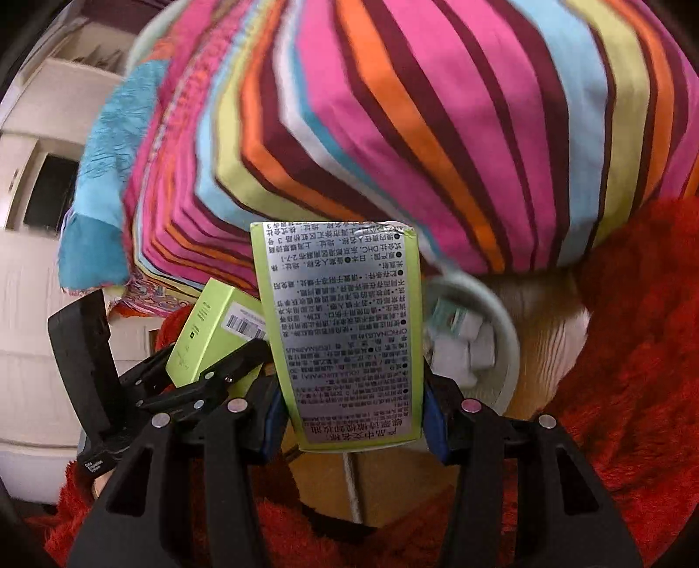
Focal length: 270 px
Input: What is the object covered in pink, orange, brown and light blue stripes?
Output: Striped bedding or fabric
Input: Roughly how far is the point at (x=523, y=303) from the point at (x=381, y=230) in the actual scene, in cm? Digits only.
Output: 50.3
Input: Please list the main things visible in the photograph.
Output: Striped fabric, green-edged boxes, black grippers, red fluffy fabric, round container with small items
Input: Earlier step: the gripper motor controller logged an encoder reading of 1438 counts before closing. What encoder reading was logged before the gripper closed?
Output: 1438 counts
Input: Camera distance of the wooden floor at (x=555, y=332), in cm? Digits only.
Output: 41.6
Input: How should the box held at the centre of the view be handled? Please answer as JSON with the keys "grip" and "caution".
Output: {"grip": "Hold it by its two opposite sides with even, gentle pressure", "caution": "Avoid squeezing hard enough to crush the box"}
